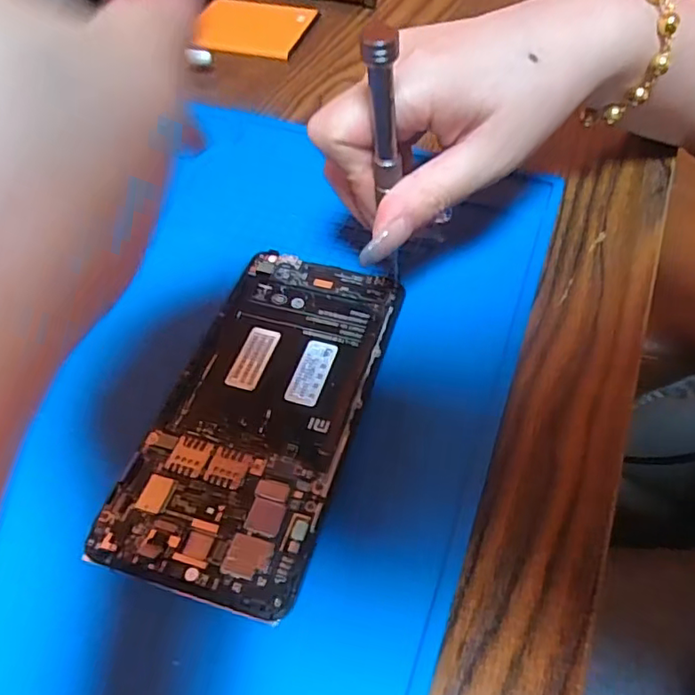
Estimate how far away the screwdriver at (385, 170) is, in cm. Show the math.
Opposite edges: (380, 28), (387, 274)
Actual size parallel to the image plane: about 9.0 cm
Size in the image = sqrt((387 - 380)^2 + (274 - 28)^2) = 246 px
Focal length: about 570 px
Distance = focal length * actual size / size in the image = 570 * 9.0 / 246 = 20.9 cm
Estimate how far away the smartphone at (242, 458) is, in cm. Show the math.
Opposite edges: (303, 260), (183, 596)
Actual size parallel to the image plane: about 13.8 cm
Size in the image = sqrt((303 - 183)^2 + (596 - 260)^2) = 357 px
Distance = focal length * actual size / size in the image = 570 * 13.8 / 357 = 22.0 cm
